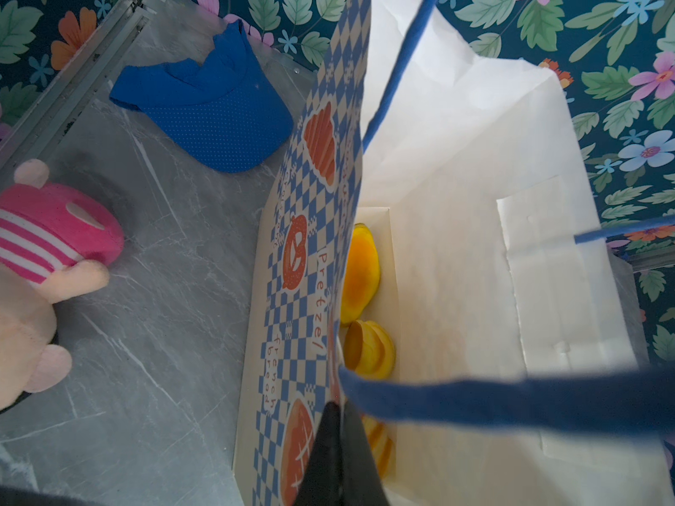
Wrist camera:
How distant is the pink-striped plush doll at (37,228) from the blue cloth at (217,114) in cm? Answer in JSON. Answer: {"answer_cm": 21.3}
Report the point-to-point distance between point (113,62) and point (122,391). (in cm) Answer in JSON. Answer: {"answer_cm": 37.8}
the depth at the blue cloth at (217,114) in cm? Answer in JSON. Answer: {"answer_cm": 36.0}
The pink-striped plush doll at (37,228) — depth in cm? Answer in JSON. Answer: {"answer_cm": 22.9}
What depth does the camera see point (122,391) at in cm? Answer in JSON. Answer: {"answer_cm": 27.5}
Point (657,137) closer than 93 cm to the lens? Answer in JSON. Answer: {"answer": true}
